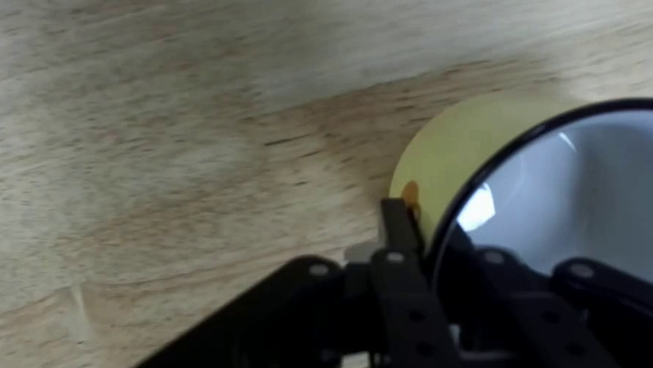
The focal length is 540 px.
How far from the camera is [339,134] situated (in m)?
0.215

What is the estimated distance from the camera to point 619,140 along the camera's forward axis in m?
0.180

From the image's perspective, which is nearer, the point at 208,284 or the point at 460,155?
the point at 460,155

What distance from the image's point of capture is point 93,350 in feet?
0.784

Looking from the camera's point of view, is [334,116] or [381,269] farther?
[334,116]

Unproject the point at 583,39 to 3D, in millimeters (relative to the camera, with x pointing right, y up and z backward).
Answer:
(98, 55, -204)

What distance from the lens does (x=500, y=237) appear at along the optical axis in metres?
0.214

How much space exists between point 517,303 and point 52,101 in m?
0.192

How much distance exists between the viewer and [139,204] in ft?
0.731

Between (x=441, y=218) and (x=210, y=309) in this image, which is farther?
(x=210, y=309)

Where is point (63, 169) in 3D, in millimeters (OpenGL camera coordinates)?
(-109, 6, -220)

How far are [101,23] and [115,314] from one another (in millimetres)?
123

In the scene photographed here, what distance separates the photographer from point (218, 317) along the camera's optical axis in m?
0.105

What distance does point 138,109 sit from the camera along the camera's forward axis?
8.42 inches

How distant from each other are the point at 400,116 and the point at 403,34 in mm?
32

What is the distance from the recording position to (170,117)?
21.4 centimetres

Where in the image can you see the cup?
(470, 126)

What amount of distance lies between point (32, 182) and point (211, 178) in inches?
2.96
